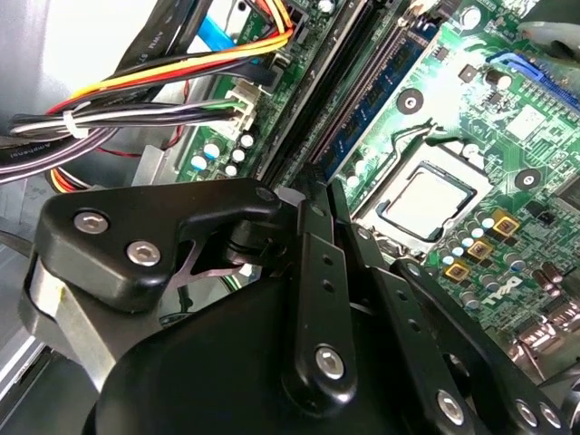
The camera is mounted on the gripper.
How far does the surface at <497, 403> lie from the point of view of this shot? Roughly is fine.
3 in
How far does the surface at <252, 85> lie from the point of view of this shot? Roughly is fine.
6 in
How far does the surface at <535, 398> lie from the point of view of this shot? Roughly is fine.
3 in
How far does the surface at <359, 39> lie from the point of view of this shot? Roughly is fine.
6 in
